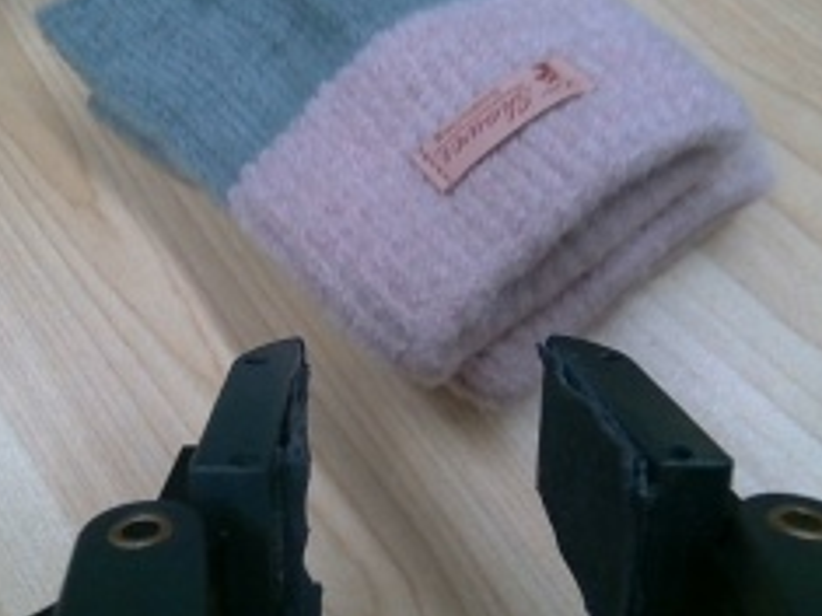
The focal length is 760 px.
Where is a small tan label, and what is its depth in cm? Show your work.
Pixel: (550, 82)
Endpoints: (424, 173), (571, 67)
Size in pixels = √((571 - 424)² + (173 - 67)²) = 181 px
Real size ≈ 3.2 cm
Distance from the camera = focal length × real size / size in pixels = 760 × 3.2 / 181 = 13.4 cm
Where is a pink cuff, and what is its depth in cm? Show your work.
Pixel: (480, 267)
Endpoints: (343, 323), (655, 32)
Size in pixels = √((655 - 343)² + (323 - 32)²) = 427 px
Real size ≈ 7.7 cm
Distance from the camera = focal length × real size / size in pixels = 760 × 7.7 / 427 = 13.7 cm
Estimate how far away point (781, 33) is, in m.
0.174
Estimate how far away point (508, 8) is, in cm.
13.9
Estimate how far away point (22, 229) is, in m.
0.166
